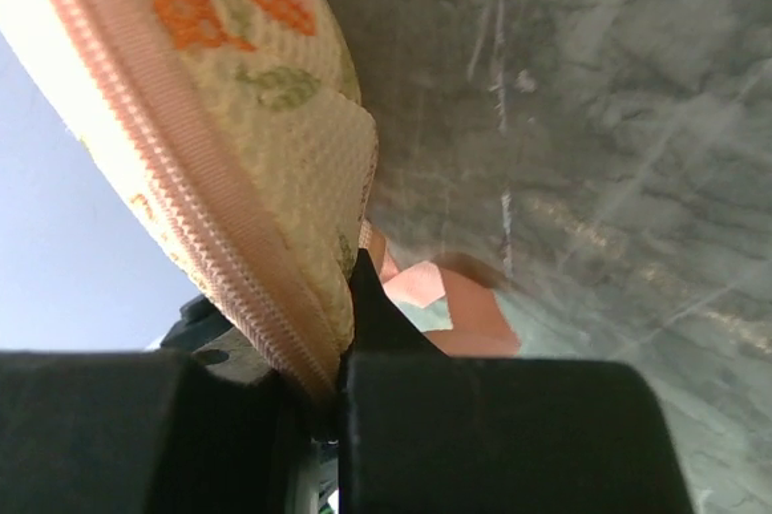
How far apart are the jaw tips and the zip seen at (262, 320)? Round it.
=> 8 cm.
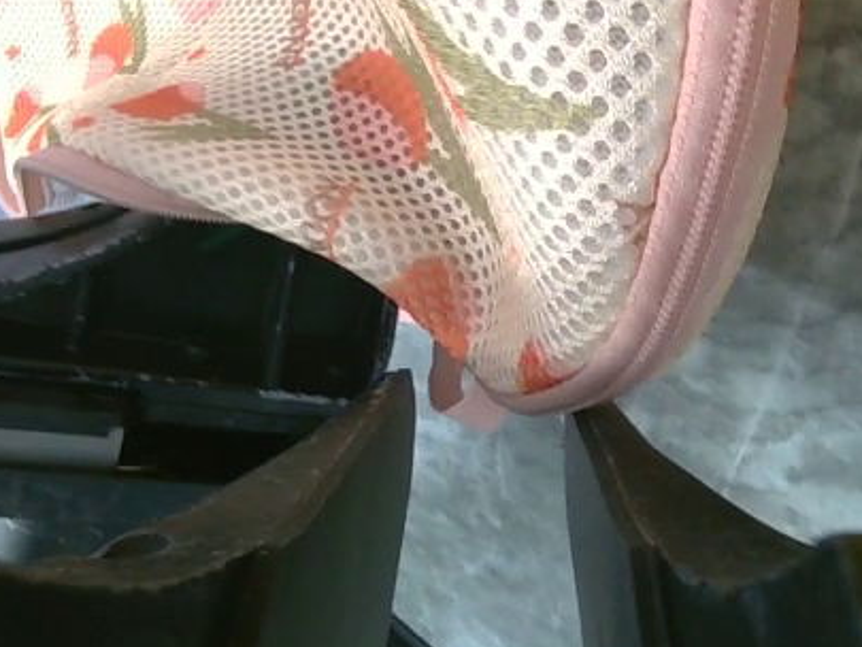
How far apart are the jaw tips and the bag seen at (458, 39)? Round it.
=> 6 cm.
